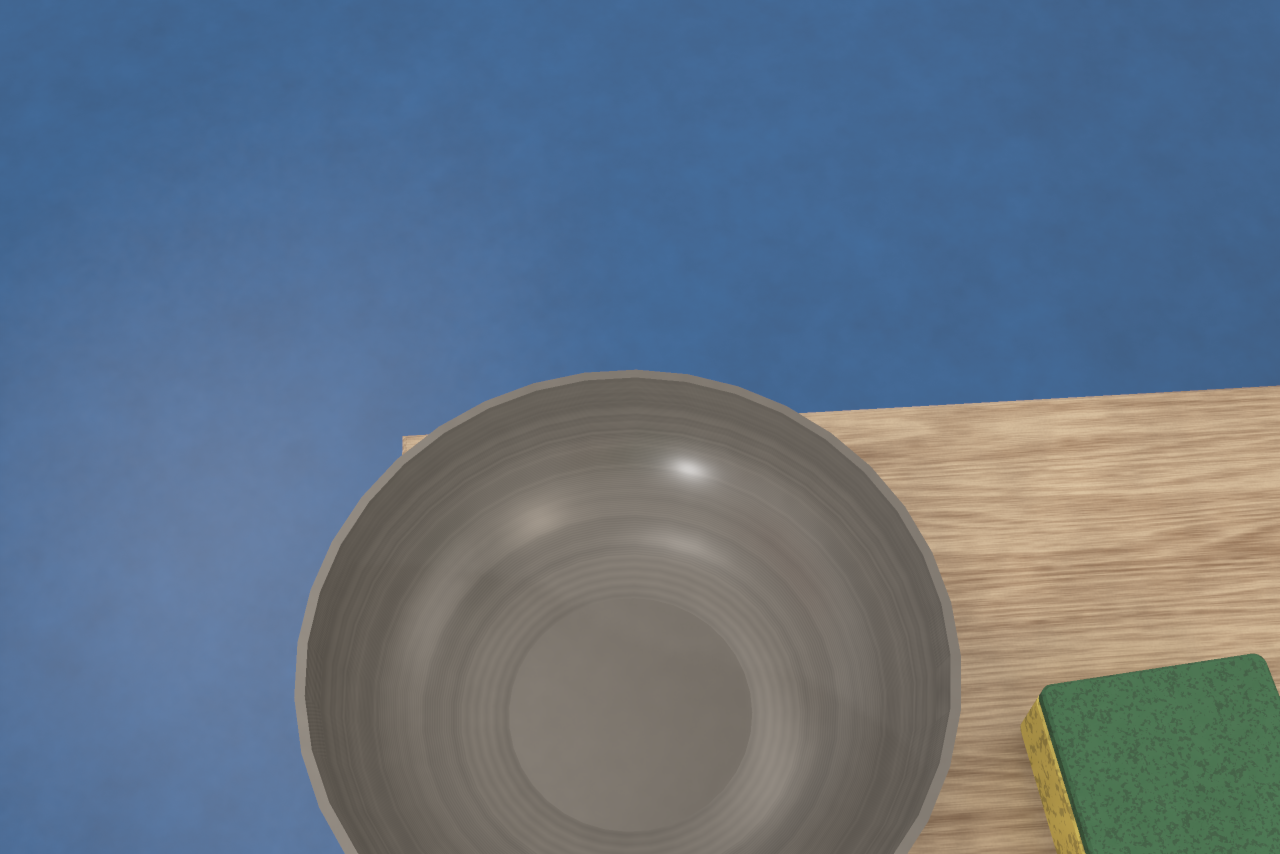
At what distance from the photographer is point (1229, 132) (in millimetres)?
1562

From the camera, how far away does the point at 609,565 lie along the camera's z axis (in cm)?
50.2

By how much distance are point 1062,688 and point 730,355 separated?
3.250 ft

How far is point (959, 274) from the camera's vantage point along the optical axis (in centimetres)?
147.3

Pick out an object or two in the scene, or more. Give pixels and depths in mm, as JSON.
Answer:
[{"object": "bowl", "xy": [628, 636], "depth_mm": 490}]

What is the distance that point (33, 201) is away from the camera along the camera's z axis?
60.35 inches

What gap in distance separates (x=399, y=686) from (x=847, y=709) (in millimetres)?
142

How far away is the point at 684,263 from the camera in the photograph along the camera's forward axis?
148.3 cm

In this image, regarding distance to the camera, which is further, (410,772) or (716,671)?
(716,671)

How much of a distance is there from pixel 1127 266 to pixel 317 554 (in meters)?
0.836

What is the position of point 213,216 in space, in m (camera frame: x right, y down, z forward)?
(-0.438, -0.216, 1.520)

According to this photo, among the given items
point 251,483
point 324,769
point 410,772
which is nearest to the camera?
point 324,769

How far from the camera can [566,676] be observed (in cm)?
48.4

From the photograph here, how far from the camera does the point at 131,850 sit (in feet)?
3.911

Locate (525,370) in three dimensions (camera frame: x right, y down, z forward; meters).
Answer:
(-0.110, -0.054, 1.421)

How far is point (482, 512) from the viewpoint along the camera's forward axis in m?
0.492

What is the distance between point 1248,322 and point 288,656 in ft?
3.145

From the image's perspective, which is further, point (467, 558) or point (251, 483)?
point (251, 483)
